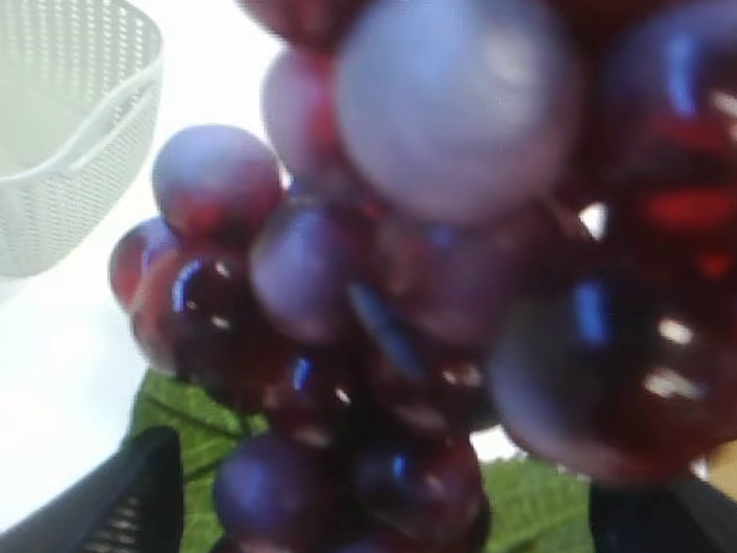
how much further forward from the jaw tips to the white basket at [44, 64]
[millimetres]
344 millimetres from the fingertips.
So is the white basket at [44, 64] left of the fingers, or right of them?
It's left for the white basket at [44, 64].
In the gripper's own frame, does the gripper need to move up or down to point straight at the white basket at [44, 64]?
Shift up.
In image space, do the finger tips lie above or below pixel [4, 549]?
In the picture, the finger tips are above pixel [4, 549].
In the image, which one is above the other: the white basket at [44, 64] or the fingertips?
The white basket at [44, 64] appears above the fingertips in the image.
